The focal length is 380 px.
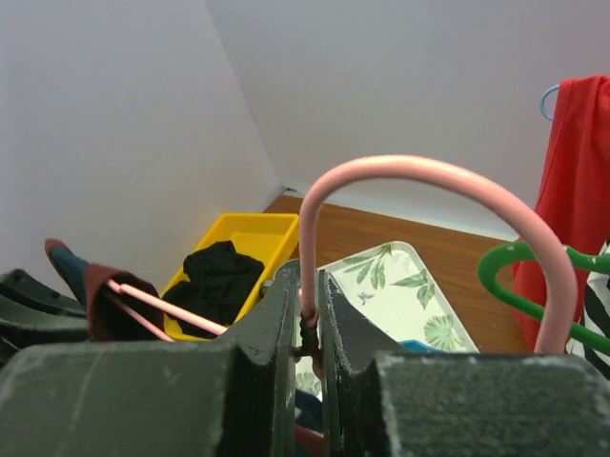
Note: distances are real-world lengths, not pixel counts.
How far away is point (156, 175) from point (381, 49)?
0.547m

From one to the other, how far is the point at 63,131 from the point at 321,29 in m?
0.522

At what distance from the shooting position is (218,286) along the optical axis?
776 mm

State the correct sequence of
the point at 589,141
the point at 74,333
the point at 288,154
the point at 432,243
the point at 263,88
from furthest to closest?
1. the point at 288,154
2. the point at 263,88
3. the point at 432,243
4. the point at 589,141
5. the point at 74,333

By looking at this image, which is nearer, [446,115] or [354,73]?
[446,115]

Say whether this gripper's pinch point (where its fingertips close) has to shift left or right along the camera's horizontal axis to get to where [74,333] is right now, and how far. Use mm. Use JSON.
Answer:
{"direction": "left", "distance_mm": 195}

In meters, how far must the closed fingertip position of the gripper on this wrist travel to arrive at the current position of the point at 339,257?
0.706

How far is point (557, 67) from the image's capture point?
0.535 metres

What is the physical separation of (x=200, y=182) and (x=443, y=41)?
2.052 ft

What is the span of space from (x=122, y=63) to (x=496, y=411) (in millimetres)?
887

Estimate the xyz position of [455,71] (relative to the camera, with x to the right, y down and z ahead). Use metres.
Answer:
(0.239, -0.273, 0.623)

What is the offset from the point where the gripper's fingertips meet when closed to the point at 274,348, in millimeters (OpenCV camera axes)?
(-6, 5, -75)

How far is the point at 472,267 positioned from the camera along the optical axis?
2.367ft

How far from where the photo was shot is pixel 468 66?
60.5cm

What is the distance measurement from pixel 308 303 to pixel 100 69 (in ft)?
2.609

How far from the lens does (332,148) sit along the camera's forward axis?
920mm

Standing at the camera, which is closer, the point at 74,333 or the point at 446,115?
the point at 74,333

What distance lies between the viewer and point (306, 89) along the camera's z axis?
33.15 inches

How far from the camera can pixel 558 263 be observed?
0.081m

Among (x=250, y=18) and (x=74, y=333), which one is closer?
(x=74, y=333)

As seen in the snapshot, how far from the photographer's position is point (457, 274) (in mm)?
720

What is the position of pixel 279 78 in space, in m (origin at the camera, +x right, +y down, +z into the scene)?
(-0.076, -0.362, 0.867)

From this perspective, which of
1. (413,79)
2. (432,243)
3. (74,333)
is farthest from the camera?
(432,243)

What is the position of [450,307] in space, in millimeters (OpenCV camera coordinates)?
(241, 129, 655)

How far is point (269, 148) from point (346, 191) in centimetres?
26.5

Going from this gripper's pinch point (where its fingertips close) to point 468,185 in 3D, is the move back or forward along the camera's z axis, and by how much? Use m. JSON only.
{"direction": "back", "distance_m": 0.071}

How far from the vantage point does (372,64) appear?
27.74 inches
